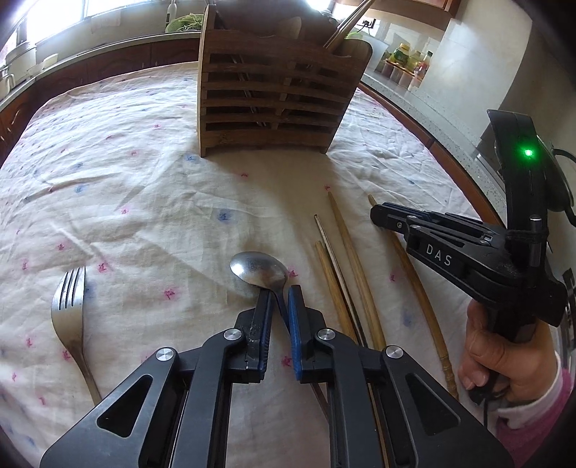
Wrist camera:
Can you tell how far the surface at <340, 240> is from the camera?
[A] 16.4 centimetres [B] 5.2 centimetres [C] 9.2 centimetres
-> A
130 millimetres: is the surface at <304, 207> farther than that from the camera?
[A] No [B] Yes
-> B
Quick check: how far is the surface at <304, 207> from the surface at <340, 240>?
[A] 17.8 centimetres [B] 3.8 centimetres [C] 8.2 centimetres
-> B
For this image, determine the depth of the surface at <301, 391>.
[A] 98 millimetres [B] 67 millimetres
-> A
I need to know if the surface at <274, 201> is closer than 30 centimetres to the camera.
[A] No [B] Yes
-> B
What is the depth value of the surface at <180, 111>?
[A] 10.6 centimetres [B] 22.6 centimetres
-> B
